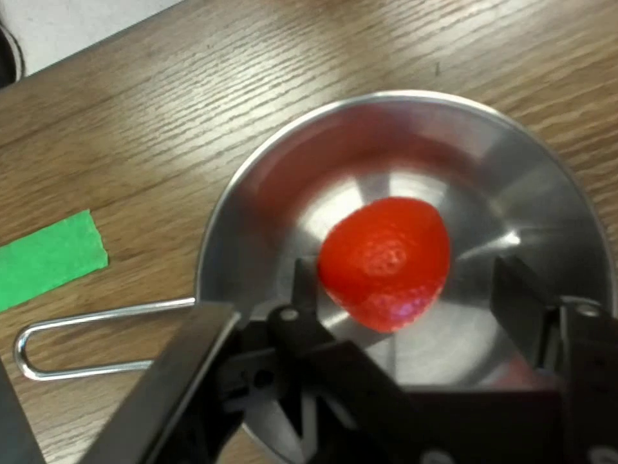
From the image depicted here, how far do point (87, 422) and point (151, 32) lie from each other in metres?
0.162

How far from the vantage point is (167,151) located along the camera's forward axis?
192mm

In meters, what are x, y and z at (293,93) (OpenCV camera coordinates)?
(-0.006, -0.054, 0.184)

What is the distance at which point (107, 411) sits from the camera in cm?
20.1

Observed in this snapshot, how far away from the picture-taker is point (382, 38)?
0.584 feet

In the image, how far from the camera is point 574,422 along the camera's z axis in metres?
0.074

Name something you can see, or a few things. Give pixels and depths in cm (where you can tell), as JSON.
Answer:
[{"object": "wire handle", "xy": [101, 316]}, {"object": "metal plate", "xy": [533, 174], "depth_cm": 15.6}]

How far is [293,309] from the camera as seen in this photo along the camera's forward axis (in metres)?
0.125

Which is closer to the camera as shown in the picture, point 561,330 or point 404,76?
point 561,330

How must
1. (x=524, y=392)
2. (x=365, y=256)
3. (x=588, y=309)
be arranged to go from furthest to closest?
(x=365, y=256)
(x=588, y=309)
(x=524, y=392)

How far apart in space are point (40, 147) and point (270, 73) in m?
0.099

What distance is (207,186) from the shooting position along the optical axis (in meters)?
0.191

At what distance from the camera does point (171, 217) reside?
0.634 ft

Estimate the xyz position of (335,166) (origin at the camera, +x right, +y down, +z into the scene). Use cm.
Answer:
(1.0, -2.4, 17.6)

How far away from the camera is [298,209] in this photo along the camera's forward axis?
182 mm

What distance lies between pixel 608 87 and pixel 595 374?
5.01 inches

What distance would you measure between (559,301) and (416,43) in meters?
0.107

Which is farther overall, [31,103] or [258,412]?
[31,103]
